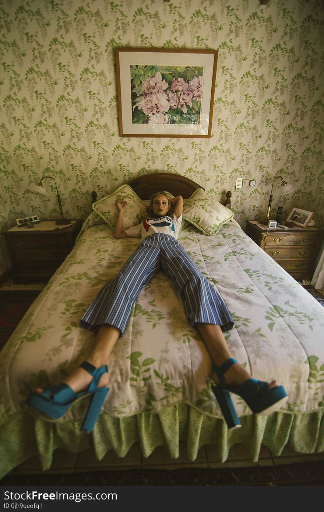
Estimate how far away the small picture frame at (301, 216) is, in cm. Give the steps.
Edges: (288, 214), (310, 221)
True size ≈ 25.0 cm
Size in pixels = √((310 - 288)² + (221 - 214)²) = 23 px
Focal length ≈ 240 px
Distance = focal length · true size / size in pixels = 240 · 25.0 / 23 = 260.9 cm
